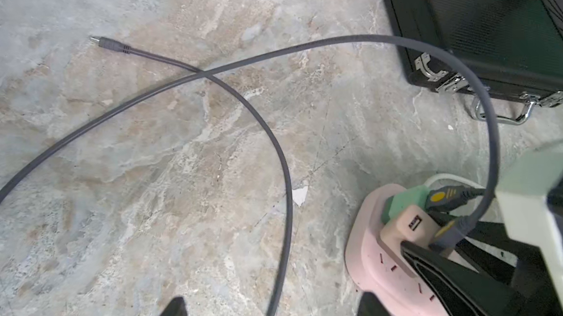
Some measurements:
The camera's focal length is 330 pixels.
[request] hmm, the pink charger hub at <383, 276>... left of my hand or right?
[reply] right
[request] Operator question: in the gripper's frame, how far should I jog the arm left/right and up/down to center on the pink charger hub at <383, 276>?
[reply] Right: 9.4 centimeters, then down: 14.9 centimeters.
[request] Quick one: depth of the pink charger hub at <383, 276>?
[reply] Around 27.8 centimeters.
